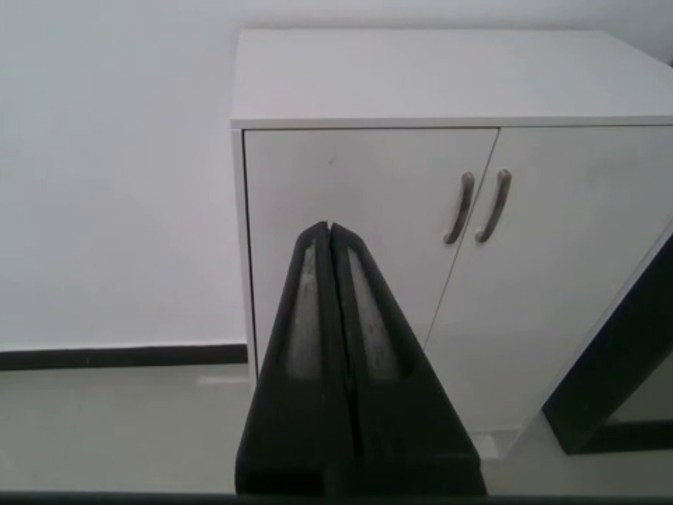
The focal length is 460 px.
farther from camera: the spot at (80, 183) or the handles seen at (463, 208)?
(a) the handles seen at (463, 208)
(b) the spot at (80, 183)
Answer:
b
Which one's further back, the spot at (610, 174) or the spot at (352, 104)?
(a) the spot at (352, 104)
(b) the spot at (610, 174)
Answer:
b
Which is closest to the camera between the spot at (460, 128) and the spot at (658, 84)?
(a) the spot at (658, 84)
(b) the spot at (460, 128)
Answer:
b
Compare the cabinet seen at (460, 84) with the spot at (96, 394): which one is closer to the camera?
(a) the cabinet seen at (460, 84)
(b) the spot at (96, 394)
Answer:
a
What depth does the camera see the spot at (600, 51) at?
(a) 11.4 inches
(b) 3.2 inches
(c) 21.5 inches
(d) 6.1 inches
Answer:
c
